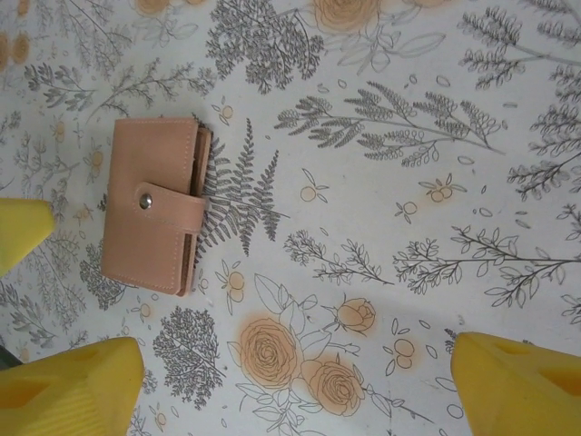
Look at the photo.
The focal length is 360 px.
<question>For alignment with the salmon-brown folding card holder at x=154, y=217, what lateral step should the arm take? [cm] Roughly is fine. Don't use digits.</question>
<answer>Eight centimetres left</answer>
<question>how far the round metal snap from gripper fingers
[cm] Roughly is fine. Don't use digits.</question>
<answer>Fifteen centimetres</answer>
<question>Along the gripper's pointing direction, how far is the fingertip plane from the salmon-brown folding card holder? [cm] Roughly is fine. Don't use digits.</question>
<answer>Twelve centimetres</answer>
